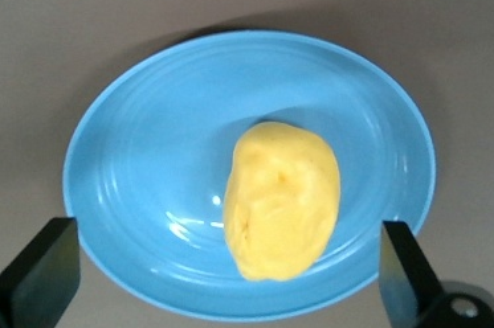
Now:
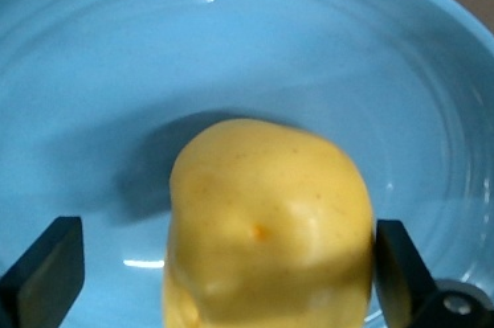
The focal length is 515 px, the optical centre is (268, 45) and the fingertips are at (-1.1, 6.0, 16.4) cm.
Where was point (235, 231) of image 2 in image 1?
[268, 177]
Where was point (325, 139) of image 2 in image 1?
[315, 133]
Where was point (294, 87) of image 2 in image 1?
[299, 106]
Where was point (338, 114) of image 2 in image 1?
[322, 120]
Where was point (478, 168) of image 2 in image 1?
[401, 155]
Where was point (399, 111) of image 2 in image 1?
[356, 121]
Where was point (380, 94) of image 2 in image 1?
[346, 111]
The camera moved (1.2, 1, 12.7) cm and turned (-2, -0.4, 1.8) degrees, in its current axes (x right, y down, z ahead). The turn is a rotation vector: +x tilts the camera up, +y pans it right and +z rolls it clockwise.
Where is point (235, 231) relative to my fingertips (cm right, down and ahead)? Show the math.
Match in image 1: (268, 177)
Lens distortion: small
With the camera's turn undone = (268, 177) rotated by (2, 0.4, -1.8) degrees = (275, 158)
Shift in y = 158 - 231 = -73 px
Pixels from centre = 158 - 45 = 113 px
Depth = (focal length * move down - pixels from centre * move ahead) / shift = (515 * 1 - 113 * 12.7) / (-73) = (515 - 1435.1) / (-73) = -920.1 / (-73) = 12.6 cm
Right of the camera = (x - centre x) * depth / focal length = (235 - 268) * 12.6 / 515 = -0.8 cm
Down from the camera = (y - centre y) * depth / focal length = (231 - 45) * 12.6 / 515 = 4.6 cm
Offset = (right, down, depth) - fingertips = (-0.8, 4.6, 12.6) - (-1.1, 6.0, 16.4) = (0.3, -1.4, -3.8) cm
Would the fingertips close on that exact spot? maybe
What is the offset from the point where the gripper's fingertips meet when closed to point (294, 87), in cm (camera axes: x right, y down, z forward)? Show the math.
Match in image 1: (299, 106)
Lens distortion: small, but there's too little parallax to triangulate reliably
Depth by eye: about 14.8 cm
Right of the camera = (x - centre x) * depth / focal length = (294 - 268) * 14.8 / 515 = 0.7 cm
Down from the camera = (y - centre y) * depth / focal length = (87 - 45) * 14.8 / 515 = 1.2 cm
Offset = (right, down, depth) - fingertips = (0.7, 1.2, 14.8) - (-1.1, 6.0, 16.4) = (1.8, -4.8, -1.6) cm
Would the fingertips close on that exact spot? no
